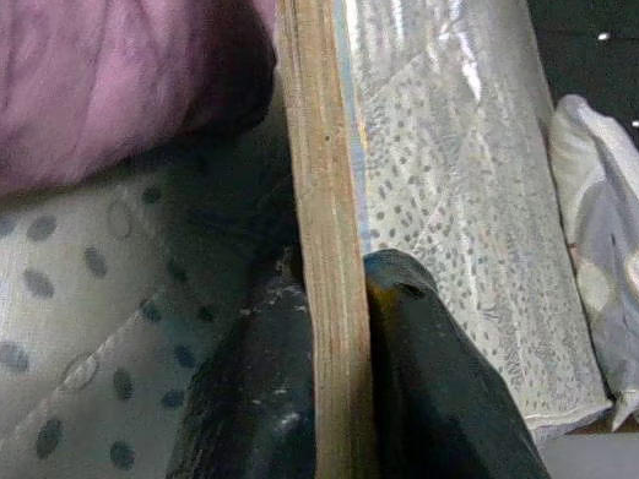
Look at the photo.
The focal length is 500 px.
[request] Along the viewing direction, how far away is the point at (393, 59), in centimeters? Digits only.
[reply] 30
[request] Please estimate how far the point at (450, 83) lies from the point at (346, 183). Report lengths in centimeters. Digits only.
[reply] 35
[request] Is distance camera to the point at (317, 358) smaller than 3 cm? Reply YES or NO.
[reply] NO
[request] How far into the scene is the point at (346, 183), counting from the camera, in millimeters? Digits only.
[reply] 76
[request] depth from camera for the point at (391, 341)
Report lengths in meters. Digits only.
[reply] 0.07
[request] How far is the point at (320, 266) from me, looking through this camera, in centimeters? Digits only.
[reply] 7
